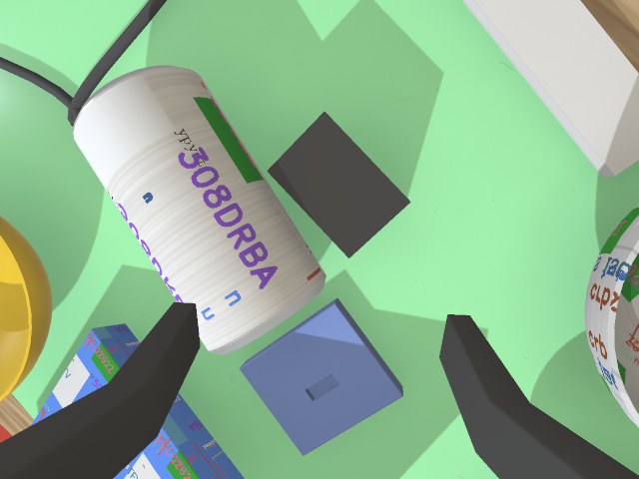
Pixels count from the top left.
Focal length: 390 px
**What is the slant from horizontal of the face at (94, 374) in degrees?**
About 17°.

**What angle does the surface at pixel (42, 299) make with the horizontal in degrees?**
About 67°.

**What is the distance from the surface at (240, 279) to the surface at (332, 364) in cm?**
About 8 centimetres.

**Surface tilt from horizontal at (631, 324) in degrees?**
About 32°.

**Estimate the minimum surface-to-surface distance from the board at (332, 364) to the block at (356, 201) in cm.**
About 3 centimetres.

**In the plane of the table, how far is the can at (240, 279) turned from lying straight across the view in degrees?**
About 57°.

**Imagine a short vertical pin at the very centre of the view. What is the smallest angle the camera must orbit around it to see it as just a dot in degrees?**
About 12°.

